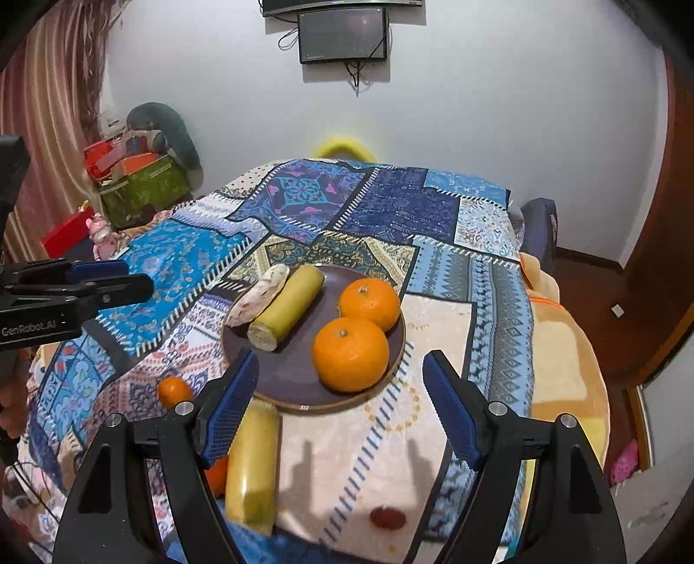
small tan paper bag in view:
False.
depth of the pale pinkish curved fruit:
26.0 cm.
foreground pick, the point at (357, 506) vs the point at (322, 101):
The point at (357, 506).
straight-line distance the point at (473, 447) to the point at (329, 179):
58.0 cm.
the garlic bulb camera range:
Can't see any garlic bulb.
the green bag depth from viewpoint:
109.1 cm.
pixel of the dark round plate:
(299, 377)
